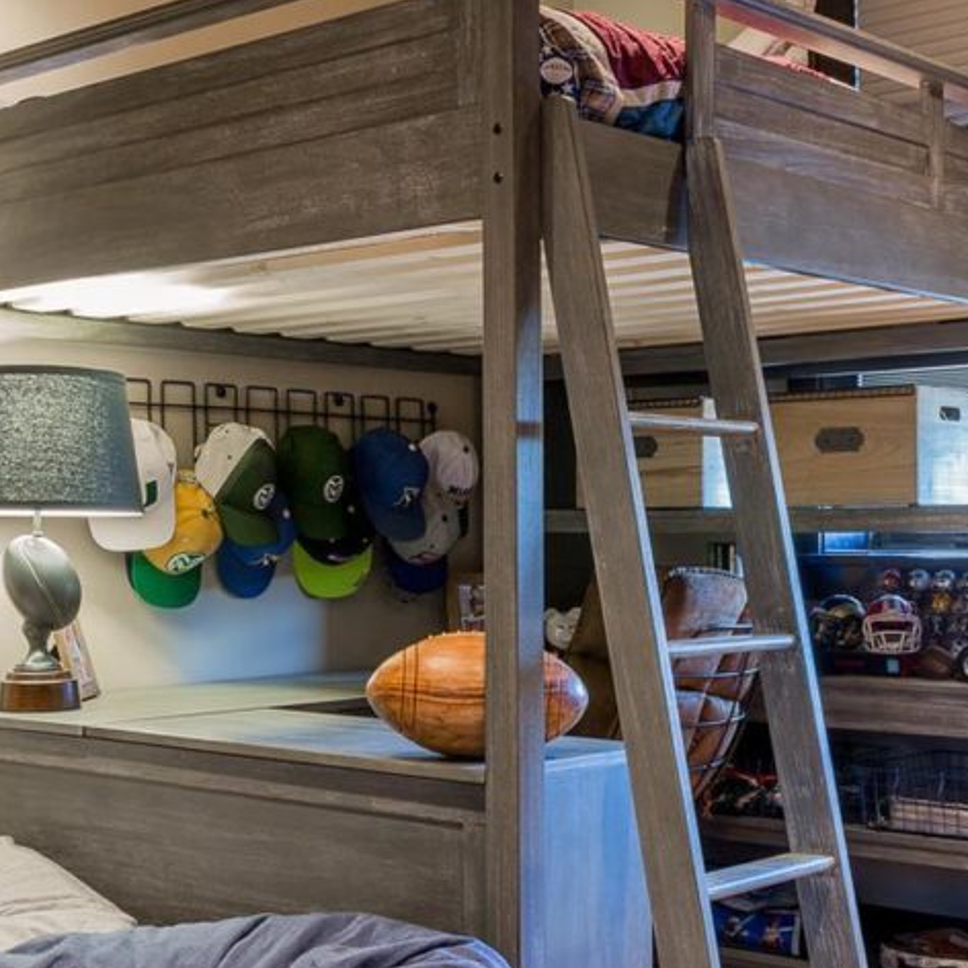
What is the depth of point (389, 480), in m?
4.242
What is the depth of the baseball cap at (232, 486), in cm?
399.6
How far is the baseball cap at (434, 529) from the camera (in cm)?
438.7
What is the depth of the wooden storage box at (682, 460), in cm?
432.8
